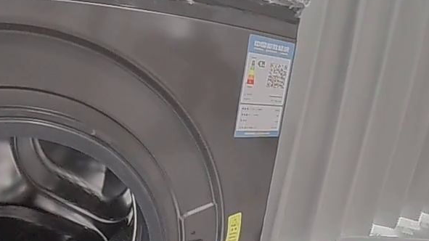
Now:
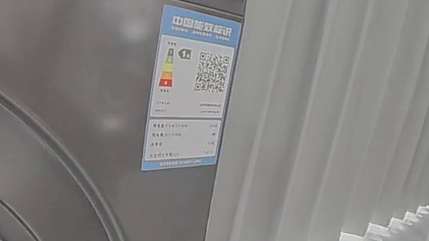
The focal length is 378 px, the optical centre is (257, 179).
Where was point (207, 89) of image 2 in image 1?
[274, 86]
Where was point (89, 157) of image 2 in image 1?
[205, 126]
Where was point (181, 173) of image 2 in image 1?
[258, 141]
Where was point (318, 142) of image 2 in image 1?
[351, 139]
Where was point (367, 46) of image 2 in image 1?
[393, 51]
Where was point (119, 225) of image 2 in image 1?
[218, 173]
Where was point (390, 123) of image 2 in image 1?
[417, 121]
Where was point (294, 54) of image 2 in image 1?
[328, 60]
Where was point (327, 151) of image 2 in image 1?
[359, 146]
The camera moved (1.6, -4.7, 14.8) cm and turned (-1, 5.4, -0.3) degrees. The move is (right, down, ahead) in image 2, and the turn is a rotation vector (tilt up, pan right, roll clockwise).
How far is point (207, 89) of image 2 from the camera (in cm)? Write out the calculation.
Same point in image 1: (274, 86)
Lens distortion: small
Corrected for the turn = (274, 86) rotated by (1, -5.4, 0.3) degrees = (239, 79)
Parallax in x = 239 - 207 = 32 px
Pixels from centre = 239 - 257 = -18 px
Depth = (focal length · move right - pixels from centre · move ahead) / parallax = (378 · 1.6 - (-18) · 14.8) / 32 = (604.8 - (-266.4)) / 32 = 871.2 / 32 = 27.2 cm
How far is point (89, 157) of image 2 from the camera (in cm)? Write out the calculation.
Same point in image 1: (205, 126)
Lens distortion: too large to triangulate
Estimated depth ≈ 22.1 cm
